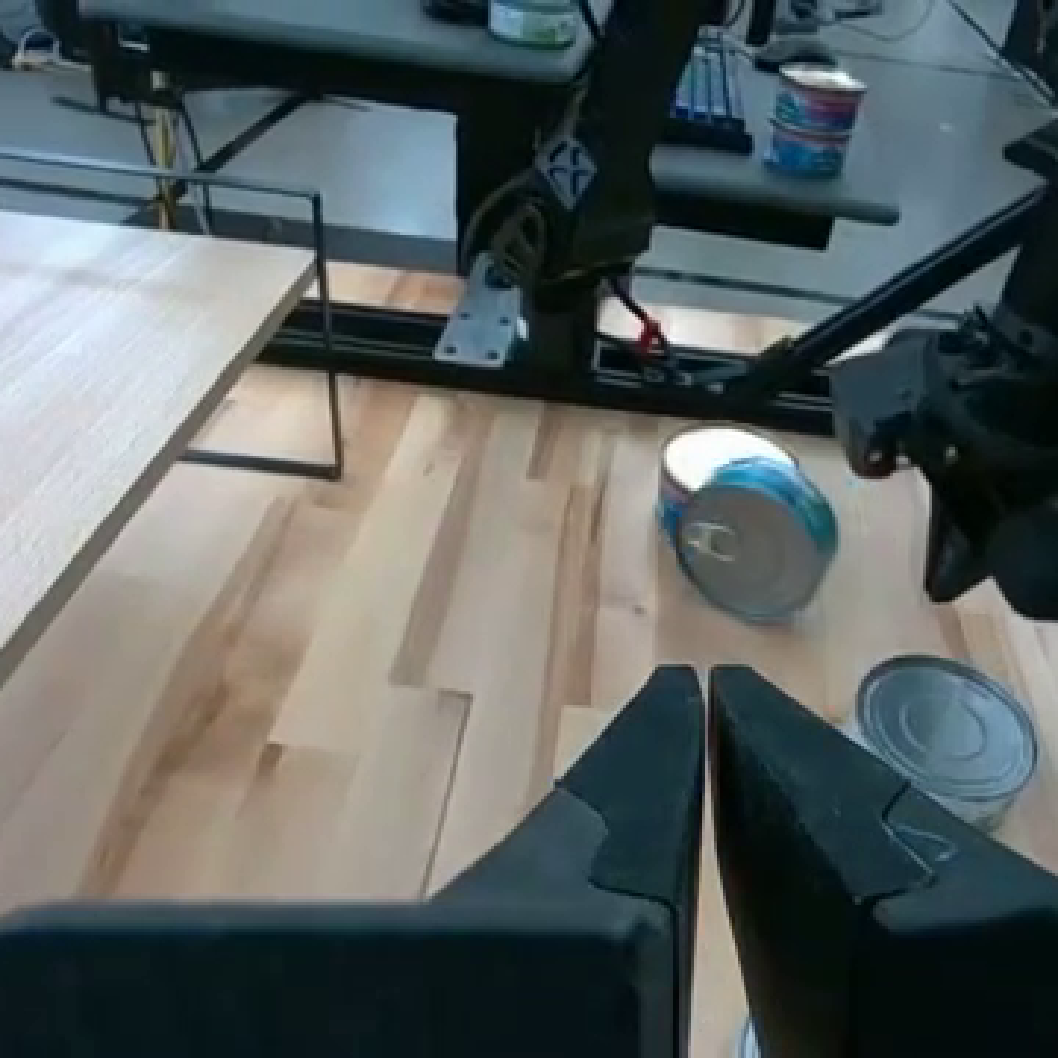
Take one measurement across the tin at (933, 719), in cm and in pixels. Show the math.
True size ≈ 8.6 cm
Edges: (867, 673), (1027, 784)
Size in pixels = √((1027 − 867)² + (784 − 673)²) = 195 px
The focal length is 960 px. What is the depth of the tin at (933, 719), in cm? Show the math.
Distance = focal length × true size ÷ size in pixels = 960 × 8.6 ÷ 195 = 42.3 cm
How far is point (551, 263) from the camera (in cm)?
61.6
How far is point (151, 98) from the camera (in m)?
0.962
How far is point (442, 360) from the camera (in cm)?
67.9
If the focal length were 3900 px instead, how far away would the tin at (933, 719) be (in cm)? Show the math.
Distance = focal length × true size ÷ size in pixels = 3900 × 8.6 ÷ 195 = 172.0 cm
